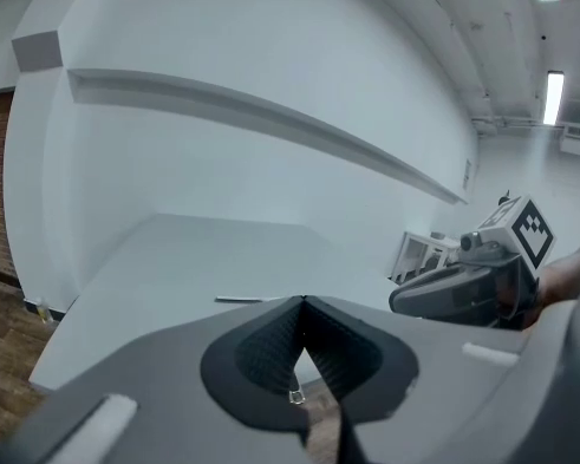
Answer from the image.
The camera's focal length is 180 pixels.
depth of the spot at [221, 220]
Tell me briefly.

Depth: 1.062 meters.

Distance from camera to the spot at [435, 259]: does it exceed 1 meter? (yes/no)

yes

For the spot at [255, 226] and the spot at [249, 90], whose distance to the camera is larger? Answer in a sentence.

My answer is the spot at [255, 226].

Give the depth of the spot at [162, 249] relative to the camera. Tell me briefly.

Close to 0.584 meters.

